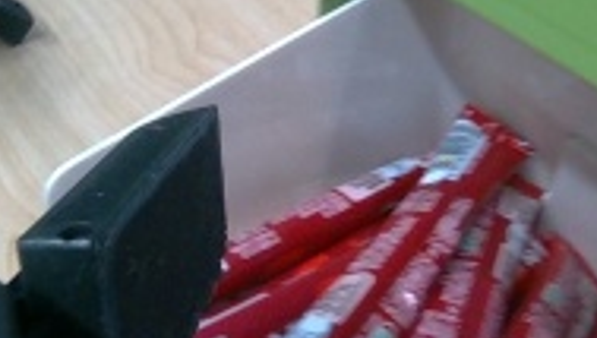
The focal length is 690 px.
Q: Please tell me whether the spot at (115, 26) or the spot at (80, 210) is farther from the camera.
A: spot at (115, 26)
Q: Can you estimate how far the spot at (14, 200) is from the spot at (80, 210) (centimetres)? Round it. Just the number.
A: 26
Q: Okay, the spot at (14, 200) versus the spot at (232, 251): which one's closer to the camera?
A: spot at (232, 251)
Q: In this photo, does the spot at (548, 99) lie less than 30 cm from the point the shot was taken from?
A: Yes
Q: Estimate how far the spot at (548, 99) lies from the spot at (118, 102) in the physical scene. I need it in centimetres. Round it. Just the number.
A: 22
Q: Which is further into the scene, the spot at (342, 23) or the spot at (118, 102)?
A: spot at (118, 102)
